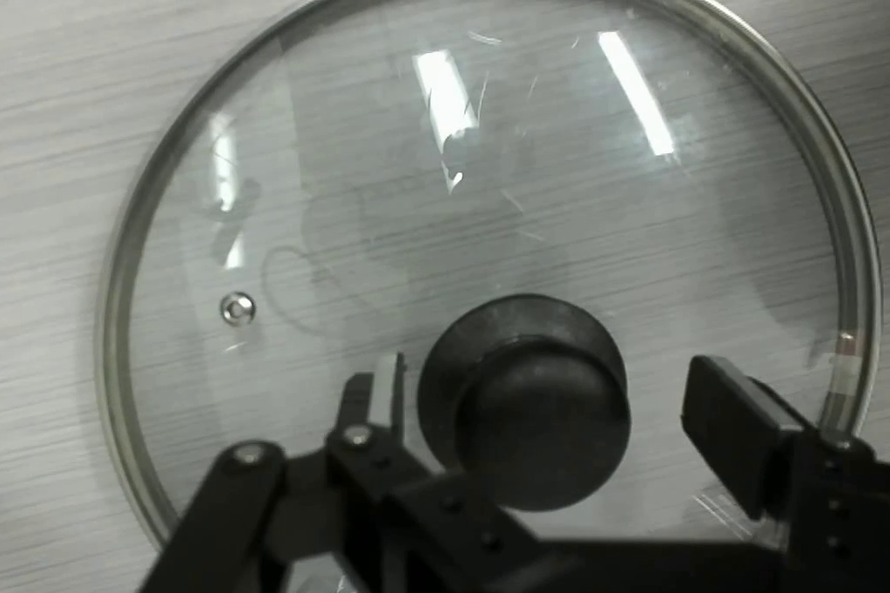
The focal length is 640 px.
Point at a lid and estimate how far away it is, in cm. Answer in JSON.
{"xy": [438, 155], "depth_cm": 20.9}
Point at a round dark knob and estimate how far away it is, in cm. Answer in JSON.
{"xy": [523, 410], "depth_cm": 16.8}
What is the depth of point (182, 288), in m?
0.21
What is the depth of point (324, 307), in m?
0.22
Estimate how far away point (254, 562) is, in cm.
9.2
